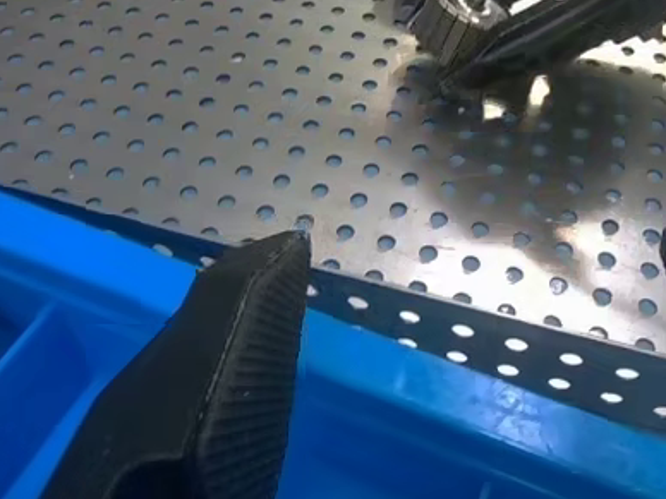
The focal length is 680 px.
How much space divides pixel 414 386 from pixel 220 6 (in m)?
0.24

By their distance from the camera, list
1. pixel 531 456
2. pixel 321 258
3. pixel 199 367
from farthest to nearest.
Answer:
pixel 321 258 → pixel 531 456 → pixel 199 367

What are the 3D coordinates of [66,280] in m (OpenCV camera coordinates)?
(-0.060, 0.007, 0.162)

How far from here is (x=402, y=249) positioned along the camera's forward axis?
23.1 cm

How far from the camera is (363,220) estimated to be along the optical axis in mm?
239

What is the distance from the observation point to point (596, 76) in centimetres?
27.5

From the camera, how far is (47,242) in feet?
0.54

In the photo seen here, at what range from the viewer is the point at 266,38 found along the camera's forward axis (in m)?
0.30

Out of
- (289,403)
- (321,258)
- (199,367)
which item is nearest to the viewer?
(199,367)

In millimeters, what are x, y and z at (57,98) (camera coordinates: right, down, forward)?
(-112, -62, 287)

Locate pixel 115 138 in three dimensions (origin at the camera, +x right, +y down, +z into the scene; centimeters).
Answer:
(-8.3, -4.3, 26.9)

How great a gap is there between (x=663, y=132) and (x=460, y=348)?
134 mm

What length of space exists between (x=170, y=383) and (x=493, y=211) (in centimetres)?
18.4

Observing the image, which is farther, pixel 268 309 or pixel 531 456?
pixel 531 456

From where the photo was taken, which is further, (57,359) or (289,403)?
(57,359)

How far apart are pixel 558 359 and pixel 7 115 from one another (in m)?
0.23

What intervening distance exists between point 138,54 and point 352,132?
10.5 centimetres

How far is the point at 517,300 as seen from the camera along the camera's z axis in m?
0.22

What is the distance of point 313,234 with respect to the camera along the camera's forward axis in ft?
0.78

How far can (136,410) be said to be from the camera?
2.67 inches

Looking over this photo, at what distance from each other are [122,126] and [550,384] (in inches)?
7.38

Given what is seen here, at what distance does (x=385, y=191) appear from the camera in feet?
0.81

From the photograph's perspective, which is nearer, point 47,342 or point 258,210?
point 47,342
